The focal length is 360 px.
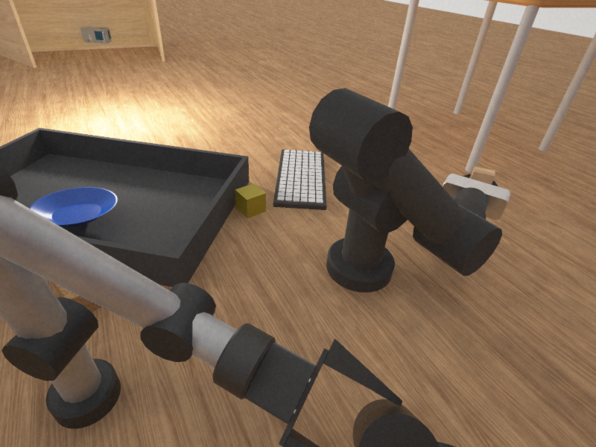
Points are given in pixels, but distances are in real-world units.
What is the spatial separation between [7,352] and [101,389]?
12.7 centimetres

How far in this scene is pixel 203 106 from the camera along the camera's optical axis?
1.410 meters

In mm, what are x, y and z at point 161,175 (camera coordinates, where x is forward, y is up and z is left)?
(959, 129, 367)

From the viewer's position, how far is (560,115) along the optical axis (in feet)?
3.819

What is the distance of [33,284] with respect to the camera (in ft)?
1.146

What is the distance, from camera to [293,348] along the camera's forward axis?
1.846 ft

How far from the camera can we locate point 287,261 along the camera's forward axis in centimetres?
72.2

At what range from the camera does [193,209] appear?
0.842 meters

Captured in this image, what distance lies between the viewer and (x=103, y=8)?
216.3cm

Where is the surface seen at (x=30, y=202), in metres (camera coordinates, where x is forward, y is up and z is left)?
(0.830, 0.049, 0.620)

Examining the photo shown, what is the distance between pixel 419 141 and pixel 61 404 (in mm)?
1196

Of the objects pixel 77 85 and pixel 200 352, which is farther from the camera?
pixel 77 85

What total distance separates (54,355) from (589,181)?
4.456 feet

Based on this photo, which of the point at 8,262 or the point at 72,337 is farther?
the point at 72,337

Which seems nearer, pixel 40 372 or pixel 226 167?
pixel 40 372

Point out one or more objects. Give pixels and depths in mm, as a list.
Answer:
- plate (75, 205): 768 mm
- block (250, 200): 808 mm
- keyboard (301, 180): 956 mm

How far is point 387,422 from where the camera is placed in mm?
339

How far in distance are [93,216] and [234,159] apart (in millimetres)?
350
